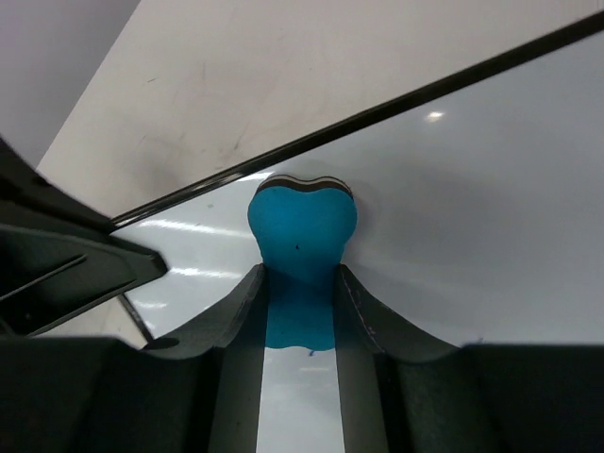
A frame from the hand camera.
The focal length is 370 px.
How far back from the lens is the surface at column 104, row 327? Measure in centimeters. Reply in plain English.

The surface at column 104, row 327 sits 36 cm from the camera.

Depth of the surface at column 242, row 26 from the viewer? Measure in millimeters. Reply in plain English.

The camera sees the surface at column 242, row 26 at a depth of 389 mm.

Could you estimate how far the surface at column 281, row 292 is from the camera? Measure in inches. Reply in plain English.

In this image, the depth of the surface at column 281, row 292 is roughly 6 in.

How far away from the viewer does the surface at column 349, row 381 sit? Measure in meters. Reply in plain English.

Along the camera's viewing axis, the surface at column 349, row 381 is 0.09 m out.

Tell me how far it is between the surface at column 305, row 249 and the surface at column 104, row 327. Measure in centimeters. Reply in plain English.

Taking depth into account, the surface at column 305, row 249 and the surface at column 104, row 327 are 31 cm apart.

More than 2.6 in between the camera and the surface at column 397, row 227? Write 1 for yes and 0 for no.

1

